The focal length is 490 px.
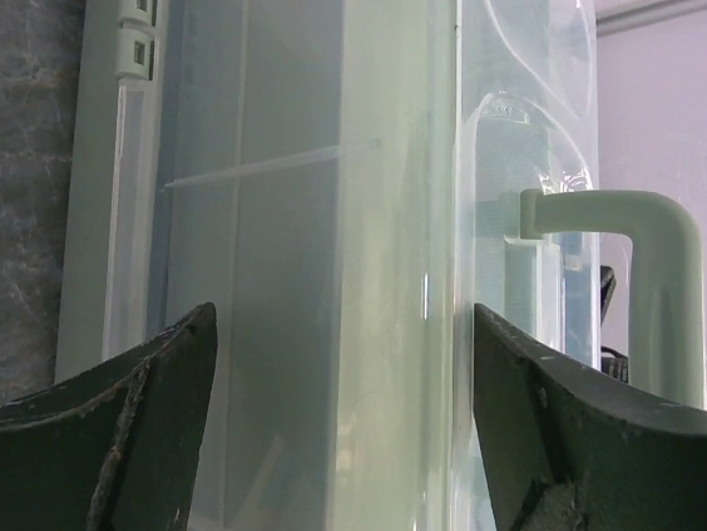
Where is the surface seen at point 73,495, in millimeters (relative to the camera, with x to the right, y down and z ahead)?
(-40, 33, 70)

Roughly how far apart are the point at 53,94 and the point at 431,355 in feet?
0.79

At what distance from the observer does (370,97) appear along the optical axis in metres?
0.13

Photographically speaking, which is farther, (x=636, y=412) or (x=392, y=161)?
(x=392, y=161)

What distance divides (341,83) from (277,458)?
0.332 ft

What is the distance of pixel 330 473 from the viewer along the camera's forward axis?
4.71 inches

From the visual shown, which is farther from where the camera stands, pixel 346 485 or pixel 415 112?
pixel 415 112

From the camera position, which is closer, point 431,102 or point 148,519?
point 148,519

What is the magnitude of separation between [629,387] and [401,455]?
63 mm

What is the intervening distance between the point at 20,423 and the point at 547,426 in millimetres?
84

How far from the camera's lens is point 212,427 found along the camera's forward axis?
0.488 ft

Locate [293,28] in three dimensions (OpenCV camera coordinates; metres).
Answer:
(-0.018, -0.071, 0.144)

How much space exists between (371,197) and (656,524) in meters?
0.09

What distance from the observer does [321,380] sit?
0.12m

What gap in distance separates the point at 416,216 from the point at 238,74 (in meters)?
0.08

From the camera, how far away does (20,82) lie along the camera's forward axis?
0.24 metres

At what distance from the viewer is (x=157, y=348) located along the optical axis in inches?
4.22

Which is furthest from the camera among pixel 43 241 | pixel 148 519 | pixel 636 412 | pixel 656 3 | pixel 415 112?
pixel 656 3

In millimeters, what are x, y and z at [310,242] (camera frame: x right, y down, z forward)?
(-12, -6, 131)

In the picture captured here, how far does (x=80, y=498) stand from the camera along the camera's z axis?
0.07 m

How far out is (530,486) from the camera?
0.324 feet

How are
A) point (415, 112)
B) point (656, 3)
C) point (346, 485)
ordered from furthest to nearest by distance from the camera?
point (656, 3) → point (415, 112) → point (346, 485)

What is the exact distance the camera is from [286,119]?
142 mm
